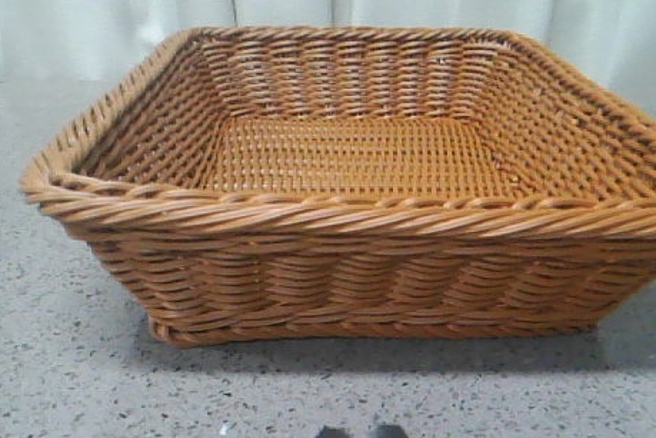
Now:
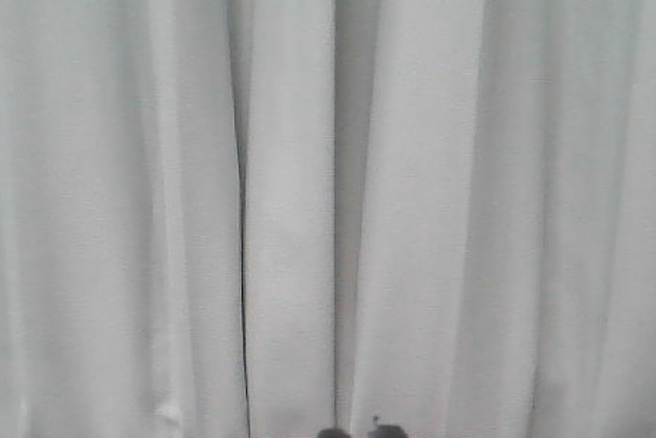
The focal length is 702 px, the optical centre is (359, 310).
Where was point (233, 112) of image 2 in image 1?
out of view
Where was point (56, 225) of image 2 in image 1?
out of view
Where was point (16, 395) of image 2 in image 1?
out of view
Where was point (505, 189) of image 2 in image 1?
out of view
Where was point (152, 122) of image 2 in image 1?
out of view
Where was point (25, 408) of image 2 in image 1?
out of view
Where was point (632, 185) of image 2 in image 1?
out of view
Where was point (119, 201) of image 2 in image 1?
out of view
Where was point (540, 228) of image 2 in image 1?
out of view
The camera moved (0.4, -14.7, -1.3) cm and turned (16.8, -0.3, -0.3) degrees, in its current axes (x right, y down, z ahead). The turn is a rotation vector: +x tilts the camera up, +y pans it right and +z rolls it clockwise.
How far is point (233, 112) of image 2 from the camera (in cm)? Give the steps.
In image 1: out of view, so can't triangulate
Depth ≈ 61.1 cm
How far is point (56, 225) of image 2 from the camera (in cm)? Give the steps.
In image 1: out of view, so can't triangulate
Depth ≈ 62.9 cm
